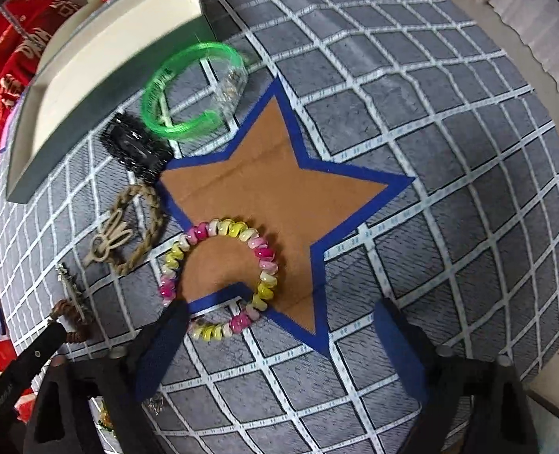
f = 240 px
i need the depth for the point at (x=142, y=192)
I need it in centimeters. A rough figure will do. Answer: Approximately 13 cm
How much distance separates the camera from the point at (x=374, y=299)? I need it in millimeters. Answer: Approximately 116 mm
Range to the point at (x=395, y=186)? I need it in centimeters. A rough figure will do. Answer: Approximately 12 cm
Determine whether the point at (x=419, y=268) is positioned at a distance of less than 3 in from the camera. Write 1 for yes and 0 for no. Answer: 0
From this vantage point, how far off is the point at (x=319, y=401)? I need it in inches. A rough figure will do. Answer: Approximately 4 in
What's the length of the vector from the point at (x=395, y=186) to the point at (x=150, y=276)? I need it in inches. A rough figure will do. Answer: Approximately 6 in
